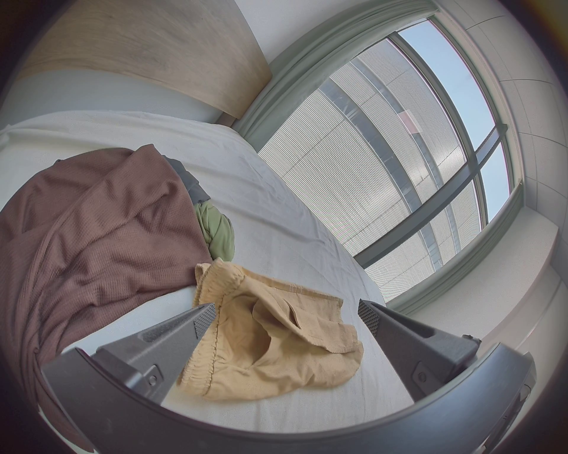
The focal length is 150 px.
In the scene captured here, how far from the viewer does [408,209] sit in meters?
1.165

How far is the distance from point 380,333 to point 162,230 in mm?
249

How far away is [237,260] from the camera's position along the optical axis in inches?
11.84

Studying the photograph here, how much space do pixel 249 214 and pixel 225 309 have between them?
1.018 feet

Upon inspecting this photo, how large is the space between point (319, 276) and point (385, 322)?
486 mm

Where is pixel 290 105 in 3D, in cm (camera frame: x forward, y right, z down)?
(84.2, 4.3, -79.6)

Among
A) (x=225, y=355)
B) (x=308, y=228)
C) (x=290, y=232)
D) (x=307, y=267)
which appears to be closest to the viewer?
(x=225, y=355)

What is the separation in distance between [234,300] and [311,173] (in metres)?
1.123

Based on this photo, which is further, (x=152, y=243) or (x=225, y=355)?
(x=152, y=243)

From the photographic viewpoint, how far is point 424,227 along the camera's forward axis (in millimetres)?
1127

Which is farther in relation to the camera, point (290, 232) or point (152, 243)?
point (290, 232)

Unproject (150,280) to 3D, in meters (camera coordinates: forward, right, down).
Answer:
(0.122, -0.138, 0.055)

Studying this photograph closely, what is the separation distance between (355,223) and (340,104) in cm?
97.1

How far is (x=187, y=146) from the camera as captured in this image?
39.1cm

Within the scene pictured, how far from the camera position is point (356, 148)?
102.1cm

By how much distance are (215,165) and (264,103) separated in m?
0.735

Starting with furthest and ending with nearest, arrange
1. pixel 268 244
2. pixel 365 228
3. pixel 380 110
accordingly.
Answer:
1. pixel 365 228
2. pixel 380 110
3. pixel 268 244

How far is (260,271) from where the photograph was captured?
329mm

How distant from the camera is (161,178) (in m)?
0.178

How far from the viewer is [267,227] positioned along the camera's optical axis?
1.542ft

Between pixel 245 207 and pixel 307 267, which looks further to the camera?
pixel 307 267

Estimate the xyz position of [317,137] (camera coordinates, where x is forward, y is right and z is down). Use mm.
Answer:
(1017, 249, -665)

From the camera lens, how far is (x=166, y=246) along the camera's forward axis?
0.166 metres
